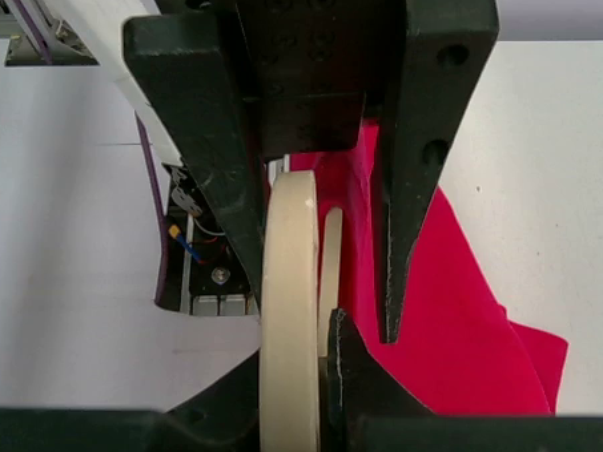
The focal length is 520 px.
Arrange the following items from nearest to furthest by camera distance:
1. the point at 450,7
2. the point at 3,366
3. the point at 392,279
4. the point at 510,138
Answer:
1. the point at 450,7
2. the point at 392,279
3. the point at 3,366
4. the point at 510,138

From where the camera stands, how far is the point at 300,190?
0.271ft

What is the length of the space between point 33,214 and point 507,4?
27.09 inches

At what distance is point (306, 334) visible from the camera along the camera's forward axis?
0.234 feet

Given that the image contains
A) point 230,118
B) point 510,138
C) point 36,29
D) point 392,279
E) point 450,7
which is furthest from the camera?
point 36,29

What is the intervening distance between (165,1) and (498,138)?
2.016ft

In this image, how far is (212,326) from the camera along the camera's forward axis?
1.843 ft

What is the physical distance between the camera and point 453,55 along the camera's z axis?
130 millimetres

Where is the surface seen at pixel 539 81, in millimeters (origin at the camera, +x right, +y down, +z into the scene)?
(332, -201, 712)

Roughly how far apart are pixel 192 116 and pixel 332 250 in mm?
74

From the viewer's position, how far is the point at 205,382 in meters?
0.53

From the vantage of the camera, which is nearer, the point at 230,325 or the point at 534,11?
the point at 230,325

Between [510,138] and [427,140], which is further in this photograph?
[510,138]

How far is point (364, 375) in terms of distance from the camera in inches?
3.59

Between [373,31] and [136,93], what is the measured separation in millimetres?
364

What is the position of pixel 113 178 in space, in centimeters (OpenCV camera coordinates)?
(-22.9, -5.7, 66.4)

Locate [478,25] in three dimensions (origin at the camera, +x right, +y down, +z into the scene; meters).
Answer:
(0.041, -0.046, 0.120)

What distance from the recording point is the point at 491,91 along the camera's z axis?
70.6 cm

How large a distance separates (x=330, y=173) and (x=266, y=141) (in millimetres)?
28

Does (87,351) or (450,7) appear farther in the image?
(87,351)

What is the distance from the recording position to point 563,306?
553mm

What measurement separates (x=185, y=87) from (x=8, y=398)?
52.8 centimetres

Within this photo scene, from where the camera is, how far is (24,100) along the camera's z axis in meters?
0.73
